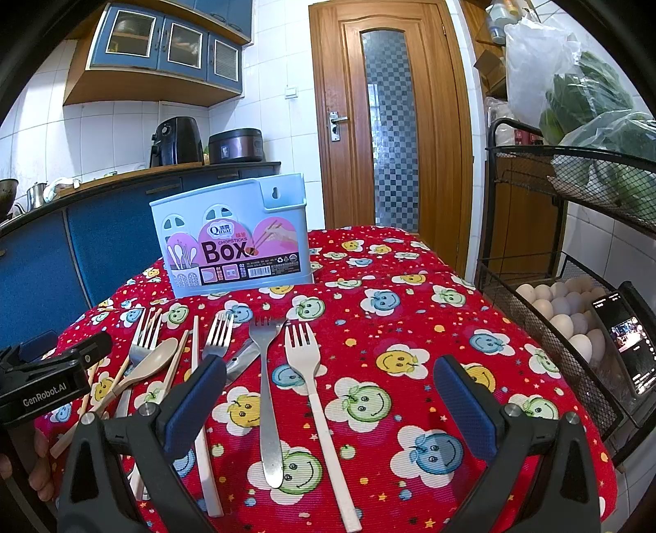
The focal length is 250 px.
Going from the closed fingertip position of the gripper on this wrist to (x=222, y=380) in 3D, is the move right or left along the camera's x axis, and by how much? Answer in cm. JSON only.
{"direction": "left", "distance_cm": 4.8}

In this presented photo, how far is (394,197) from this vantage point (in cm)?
131.7

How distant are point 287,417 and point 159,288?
335mm

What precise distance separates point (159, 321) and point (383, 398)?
22.6 cm

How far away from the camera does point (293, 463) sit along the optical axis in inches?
4.19

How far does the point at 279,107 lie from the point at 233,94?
34.4 centimetres

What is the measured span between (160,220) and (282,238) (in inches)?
6.01

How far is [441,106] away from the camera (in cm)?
101.1

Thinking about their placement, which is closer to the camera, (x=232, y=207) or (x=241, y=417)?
(x=241, y=417)

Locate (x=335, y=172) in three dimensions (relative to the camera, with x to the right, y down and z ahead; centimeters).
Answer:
(4.0, -63.4, 131.8)

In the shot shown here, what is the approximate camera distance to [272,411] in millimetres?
138

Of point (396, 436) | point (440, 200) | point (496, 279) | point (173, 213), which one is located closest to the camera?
point (396, 436)

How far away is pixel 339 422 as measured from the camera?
0.420 feet

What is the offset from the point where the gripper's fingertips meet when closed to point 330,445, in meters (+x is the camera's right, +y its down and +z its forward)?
(0.000, 0.046, -0.018)

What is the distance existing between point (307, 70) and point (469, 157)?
1.064 meters

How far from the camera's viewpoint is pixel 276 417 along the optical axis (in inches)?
5.27

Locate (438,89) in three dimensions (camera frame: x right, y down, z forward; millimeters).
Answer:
(595, -1064, 967)

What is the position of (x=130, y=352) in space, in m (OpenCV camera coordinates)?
(-0.187, 0.064, 0.176)

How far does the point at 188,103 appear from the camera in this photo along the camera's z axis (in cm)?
110.3

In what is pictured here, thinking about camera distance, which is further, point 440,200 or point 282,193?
point 440,200

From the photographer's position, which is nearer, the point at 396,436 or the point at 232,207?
the point at 396,436

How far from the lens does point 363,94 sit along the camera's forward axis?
107.9 centimetres

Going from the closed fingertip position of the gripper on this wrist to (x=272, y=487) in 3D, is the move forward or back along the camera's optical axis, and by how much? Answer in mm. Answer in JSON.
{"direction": "back", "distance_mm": 36}

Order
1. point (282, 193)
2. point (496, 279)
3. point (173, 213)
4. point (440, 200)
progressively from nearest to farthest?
point (173, 213)
point (282, 193)
point (496, 279)
point (440, 200)

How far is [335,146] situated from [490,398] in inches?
56.55

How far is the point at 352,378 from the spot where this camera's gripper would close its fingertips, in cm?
4.1

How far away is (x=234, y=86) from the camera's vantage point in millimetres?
1115
